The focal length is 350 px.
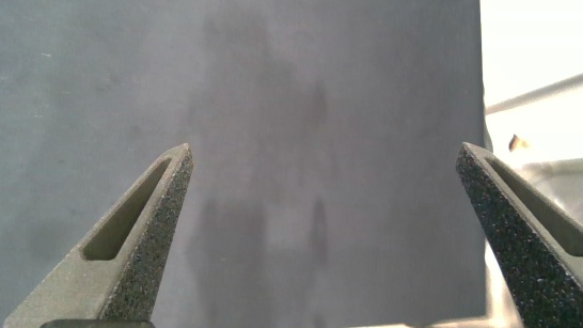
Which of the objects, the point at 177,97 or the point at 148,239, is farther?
the point at 177,97

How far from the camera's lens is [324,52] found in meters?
0.359

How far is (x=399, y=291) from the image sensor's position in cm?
35.5

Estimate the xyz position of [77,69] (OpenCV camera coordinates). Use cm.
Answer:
(-19.2, -8.4, 31.1)

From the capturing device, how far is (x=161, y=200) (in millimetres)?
98

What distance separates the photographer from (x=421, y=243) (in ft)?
1.192

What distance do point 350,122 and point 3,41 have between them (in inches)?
12.67

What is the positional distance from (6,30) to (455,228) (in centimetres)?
46.9

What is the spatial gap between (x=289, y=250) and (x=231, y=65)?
7.42 inches

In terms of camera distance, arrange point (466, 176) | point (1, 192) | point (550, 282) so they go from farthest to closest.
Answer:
1. point (1, 192)
2. point (466, 176)
3. point (550, 282)

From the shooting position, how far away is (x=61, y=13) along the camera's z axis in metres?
0.312

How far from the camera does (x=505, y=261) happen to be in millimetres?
95

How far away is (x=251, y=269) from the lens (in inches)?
12.86

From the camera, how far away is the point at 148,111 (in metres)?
0.320

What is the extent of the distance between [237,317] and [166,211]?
10.06 inches

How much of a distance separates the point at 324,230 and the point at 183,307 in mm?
149

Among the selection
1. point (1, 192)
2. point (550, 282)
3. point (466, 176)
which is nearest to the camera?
point (550, 282)

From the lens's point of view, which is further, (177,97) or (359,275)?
(359,275)

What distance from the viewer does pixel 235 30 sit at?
0.343 meters

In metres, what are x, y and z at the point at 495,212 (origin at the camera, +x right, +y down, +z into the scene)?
(0.059, 0.014, 0.099)

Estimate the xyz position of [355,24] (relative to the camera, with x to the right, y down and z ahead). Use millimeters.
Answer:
(67, -148, 369)

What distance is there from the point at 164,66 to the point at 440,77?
28.9 cm

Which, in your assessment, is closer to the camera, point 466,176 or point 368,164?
point 466,176
